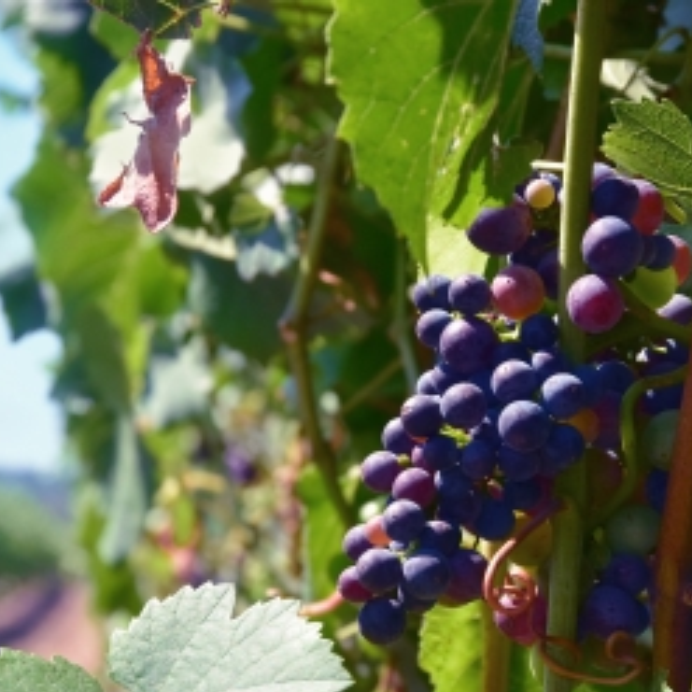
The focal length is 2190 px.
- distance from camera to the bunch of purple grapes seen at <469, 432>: 55.9 centimeters
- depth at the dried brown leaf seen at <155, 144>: 57.2 centimeters
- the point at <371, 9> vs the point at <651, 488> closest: the point at <651, 488>
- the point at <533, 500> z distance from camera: 54.1 centimeters
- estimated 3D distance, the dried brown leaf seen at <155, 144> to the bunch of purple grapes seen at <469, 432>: 11.1 centimeters
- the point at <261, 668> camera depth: 54.0 centimeters
